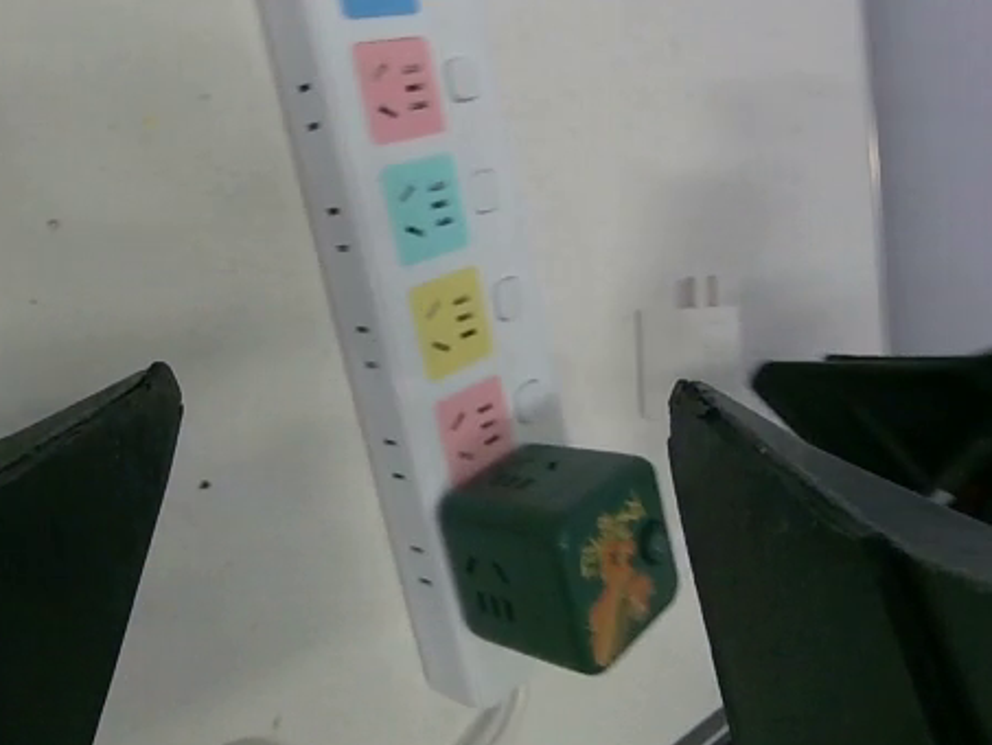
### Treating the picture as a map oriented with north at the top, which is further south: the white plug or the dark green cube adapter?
the dark green cube adapter

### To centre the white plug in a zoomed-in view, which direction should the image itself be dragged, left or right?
left

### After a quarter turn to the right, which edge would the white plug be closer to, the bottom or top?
bottom

